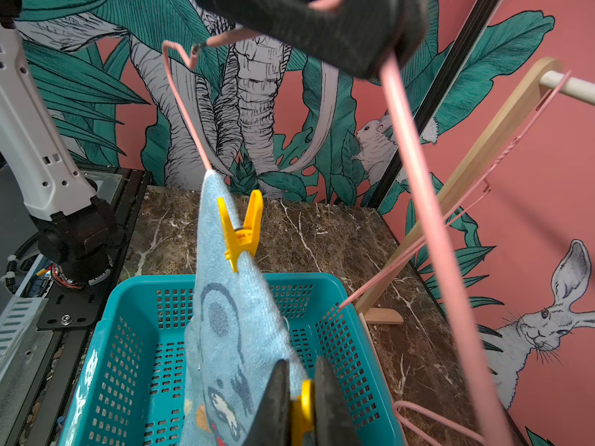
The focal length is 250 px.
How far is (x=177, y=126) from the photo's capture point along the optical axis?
615 millimetres

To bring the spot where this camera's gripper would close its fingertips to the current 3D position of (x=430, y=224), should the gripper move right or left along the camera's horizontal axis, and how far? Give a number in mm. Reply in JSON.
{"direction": "right", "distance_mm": 26}

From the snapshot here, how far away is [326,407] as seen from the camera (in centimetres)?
6.7

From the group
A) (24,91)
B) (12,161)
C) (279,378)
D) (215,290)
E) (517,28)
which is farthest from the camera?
(517,28)

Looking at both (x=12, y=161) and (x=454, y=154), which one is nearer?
(x=12, y=161)

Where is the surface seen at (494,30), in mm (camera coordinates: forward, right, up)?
(581, 454, 412)

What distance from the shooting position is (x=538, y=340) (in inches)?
18.56

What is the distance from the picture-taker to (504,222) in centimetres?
54.0

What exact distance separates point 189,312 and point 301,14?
1.365ft

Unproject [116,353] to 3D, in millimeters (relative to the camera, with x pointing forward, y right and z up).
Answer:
(300, -219, -148)

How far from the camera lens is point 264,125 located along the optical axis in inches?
26.01

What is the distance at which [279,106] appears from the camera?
0.638 metres

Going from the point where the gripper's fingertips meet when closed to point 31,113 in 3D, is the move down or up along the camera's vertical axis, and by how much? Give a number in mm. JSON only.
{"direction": "up", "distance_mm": 162}

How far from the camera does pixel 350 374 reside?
38.1 cm

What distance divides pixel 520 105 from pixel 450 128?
46.2 cm

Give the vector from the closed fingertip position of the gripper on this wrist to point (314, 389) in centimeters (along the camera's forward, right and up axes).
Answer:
(-1.5, 0.4, 0.3)

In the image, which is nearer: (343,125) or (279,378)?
(279,378)

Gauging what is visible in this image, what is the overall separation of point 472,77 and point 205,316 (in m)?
0.776

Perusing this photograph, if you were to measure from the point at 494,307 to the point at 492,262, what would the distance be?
91 millimetres

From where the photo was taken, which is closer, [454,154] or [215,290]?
[215,290]

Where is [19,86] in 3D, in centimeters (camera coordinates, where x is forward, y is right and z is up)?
(25.8, -28.2, 12.9)

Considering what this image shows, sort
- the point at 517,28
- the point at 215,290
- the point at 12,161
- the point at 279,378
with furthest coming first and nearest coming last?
the point at 517,28, the point at 12,161, the point at 215,290, the point at 279,378

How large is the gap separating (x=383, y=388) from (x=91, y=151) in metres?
0.773

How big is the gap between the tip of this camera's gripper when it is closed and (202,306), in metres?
0.134

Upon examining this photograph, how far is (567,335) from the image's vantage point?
435 mm

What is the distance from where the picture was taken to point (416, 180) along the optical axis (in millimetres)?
53

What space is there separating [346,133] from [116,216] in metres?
0.612
